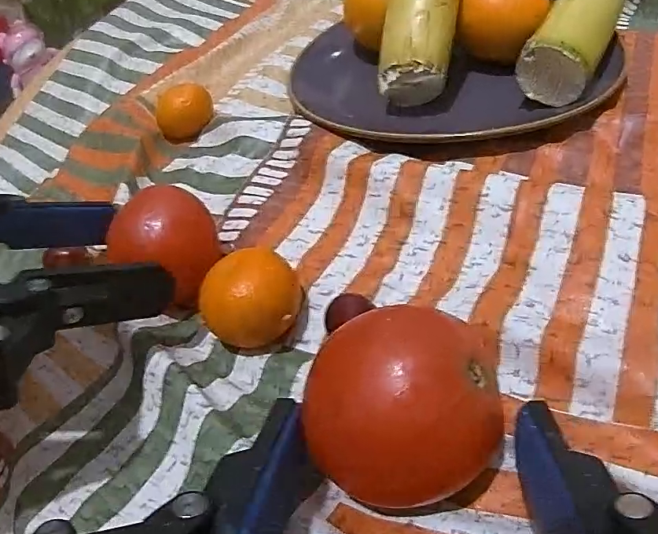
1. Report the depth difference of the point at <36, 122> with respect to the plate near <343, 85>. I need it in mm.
~94 mm
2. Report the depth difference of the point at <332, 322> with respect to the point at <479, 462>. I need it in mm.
~53 mm
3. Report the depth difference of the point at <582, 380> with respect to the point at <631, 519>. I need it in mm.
~57 mm
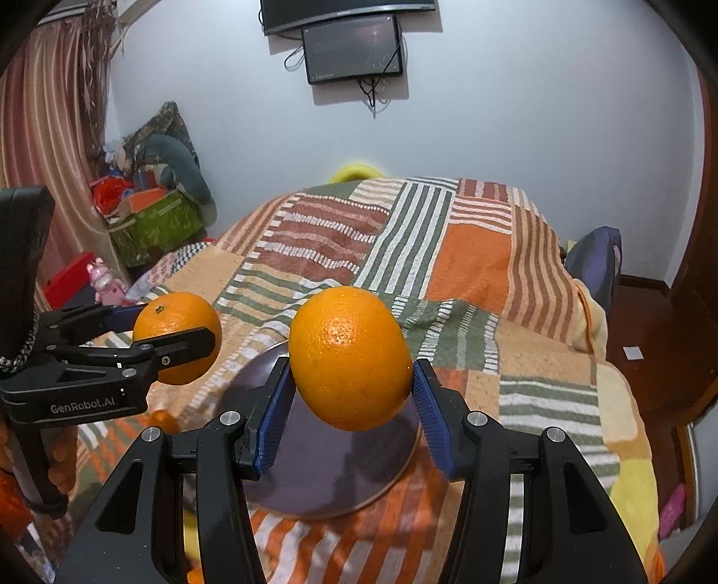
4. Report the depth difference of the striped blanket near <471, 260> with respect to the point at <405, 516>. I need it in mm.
~218 mm
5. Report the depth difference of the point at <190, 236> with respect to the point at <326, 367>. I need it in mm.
~1336 mm
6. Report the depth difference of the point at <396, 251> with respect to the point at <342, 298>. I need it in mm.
~308 mm
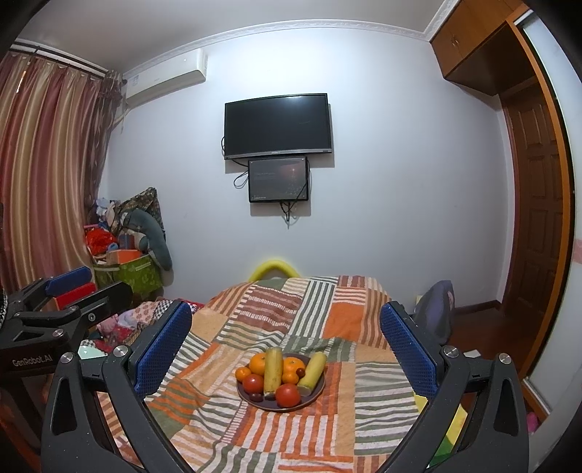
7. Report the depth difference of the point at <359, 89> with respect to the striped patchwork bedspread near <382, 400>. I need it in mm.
~957 mm
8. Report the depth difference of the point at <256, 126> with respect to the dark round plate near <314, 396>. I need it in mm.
~1011 mm
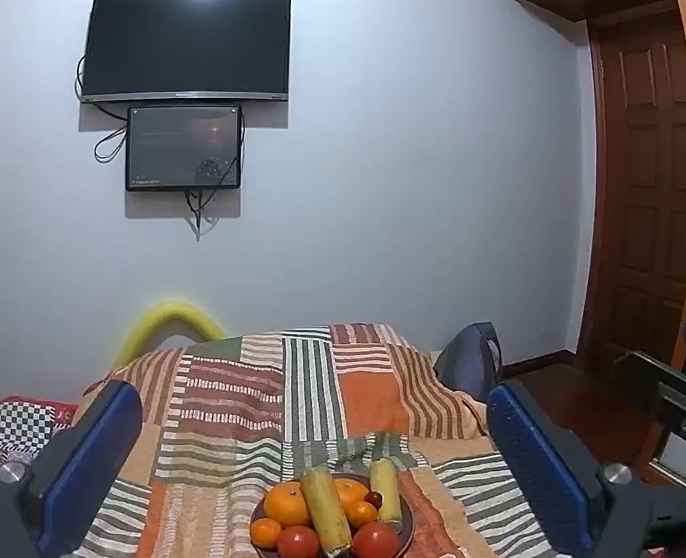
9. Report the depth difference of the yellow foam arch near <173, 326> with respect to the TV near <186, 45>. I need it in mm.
~234 mm
